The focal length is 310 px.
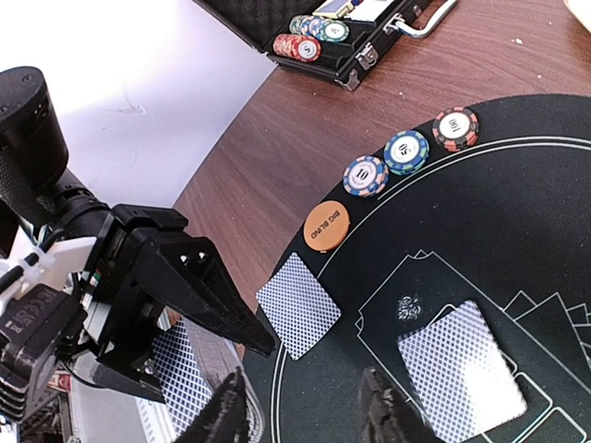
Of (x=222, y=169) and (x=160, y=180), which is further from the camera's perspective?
(x=160, y=180)

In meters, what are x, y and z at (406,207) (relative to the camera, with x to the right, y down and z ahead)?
(0.087, -0.010, 0.246)

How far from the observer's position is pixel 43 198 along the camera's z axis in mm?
142

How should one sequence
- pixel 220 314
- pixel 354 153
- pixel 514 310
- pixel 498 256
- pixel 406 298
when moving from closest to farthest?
pixel 220 314 < pixel 514 310 < pixel 498 256 < pixel 406 298 < pixel 354 153

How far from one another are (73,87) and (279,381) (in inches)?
20.70

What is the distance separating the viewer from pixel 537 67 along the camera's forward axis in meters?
0.20

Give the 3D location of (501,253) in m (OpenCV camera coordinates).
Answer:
(0.138, 0.024, 0.184)

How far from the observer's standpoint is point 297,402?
236mm

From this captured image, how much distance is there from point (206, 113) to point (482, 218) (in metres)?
0.47

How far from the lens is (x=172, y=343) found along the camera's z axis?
15.9 centimetres

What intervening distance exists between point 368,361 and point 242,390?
0.16 meters

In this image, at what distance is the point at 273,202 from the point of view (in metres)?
0.36

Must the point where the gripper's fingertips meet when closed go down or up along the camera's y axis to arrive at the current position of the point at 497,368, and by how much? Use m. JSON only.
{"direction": "down", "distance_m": 0.041}

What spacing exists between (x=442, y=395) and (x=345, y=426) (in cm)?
8.0

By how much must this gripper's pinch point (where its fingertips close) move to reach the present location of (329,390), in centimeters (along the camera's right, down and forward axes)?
(2.2, 8.3, 13.2)

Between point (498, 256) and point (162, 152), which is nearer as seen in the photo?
point (498, 256)

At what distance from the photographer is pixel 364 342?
224 mm

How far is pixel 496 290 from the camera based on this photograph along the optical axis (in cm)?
17.8

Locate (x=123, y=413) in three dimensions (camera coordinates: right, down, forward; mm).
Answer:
(-299, 329, 400)

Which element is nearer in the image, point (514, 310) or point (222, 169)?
point (514, 310)

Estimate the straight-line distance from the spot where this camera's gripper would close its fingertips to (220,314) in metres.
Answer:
0.06

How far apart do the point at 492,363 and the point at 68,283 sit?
9.99 inches

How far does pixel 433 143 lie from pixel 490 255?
111 millimetres

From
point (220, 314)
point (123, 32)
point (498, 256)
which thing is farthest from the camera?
point (123, 32)

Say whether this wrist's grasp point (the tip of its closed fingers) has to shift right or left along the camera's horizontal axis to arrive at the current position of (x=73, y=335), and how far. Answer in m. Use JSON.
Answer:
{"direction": "left", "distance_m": 0.087}

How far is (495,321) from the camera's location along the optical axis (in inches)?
6.70

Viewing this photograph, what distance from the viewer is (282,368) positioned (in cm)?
26.0
